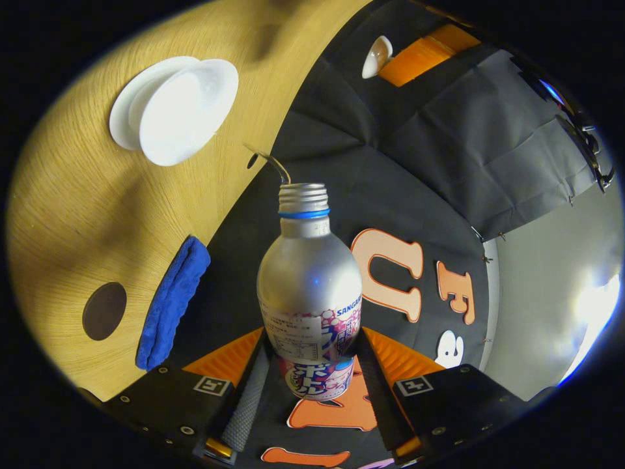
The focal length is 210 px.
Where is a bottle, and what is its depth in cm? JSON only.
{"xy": [308, 285], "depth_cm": 8.9}
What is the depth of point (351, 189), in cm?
61.0
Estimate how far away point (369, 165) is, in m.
0.634
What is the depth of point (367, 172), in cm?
63.2
